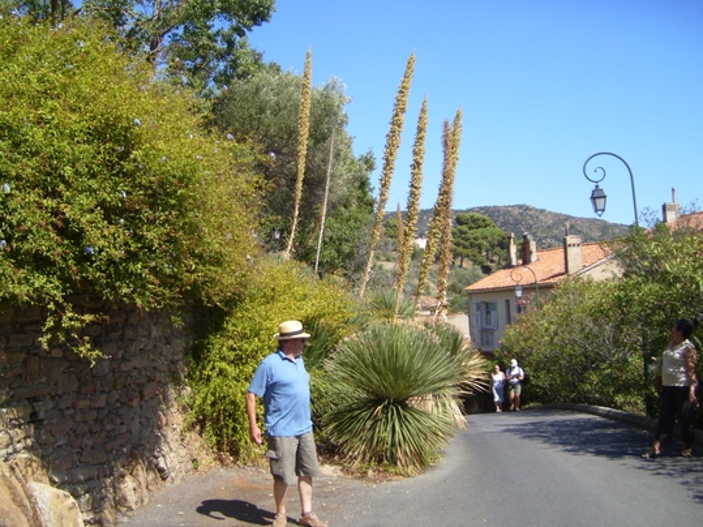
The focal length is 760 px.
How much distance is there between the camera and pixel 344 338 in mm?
10637

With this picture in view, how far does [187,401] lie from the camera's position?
8163 mm

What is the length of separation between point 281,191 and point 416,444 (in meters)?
11.6

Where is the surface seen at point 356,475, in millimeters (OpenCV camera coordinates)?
(61, 2488, 8950)

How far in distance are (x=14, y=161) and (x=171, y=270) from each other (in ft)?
4.93

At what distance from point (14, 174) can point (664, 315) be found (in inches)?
333

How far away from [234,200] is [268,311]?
1961 mm

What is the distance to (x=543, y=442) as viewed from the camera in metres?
11.5

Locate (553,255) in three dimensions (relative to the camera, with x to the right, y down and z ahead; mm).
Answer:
(12580, -523, 47869)

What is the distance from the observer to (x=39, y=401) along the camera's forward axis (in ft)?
18.1

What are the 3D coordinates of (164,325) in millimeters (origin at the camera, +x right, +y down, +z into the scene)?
(-1872, 622, 7636)

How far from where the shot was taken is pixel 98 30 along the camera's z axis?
674 cm

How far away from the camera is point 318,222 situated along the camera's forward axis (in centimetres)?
1479

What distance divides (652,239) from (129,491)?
26.0 feet

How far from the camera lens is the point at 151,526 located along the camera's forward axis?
631cm

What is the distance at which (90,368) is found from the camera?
20.1 ft

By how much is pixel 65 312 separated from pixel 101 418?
123cm

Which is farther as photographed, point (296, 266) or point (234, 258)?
point (296, 266)

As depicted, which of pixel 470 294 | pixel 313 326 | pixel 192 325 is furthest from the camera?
pixel 470 294

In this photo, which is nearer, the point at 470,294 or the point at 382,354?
the point at 382,354

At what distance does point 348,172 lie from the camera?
22.7 meters

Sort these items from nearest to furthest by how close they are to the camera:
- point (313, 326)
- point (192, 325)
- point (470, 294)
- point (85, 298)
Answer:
point (85, 298) < point (192, 325) < point (313, 326) < point (470, 294)

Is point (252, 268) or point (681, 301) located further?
point (681, 301)
